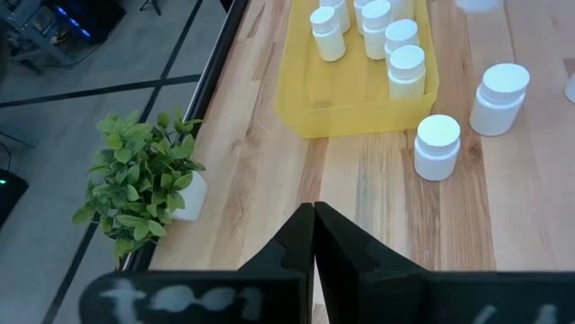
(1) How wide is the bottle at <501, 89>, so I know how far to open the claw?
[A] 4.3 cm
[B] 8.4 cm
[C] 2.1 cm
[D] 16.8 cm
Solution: A
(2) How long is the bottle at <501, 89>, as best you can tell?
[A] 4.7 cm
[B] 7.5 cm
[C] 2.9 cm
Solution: B
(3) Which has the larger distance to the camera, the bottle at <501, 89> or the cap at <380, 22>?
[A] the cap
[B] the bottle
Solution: A
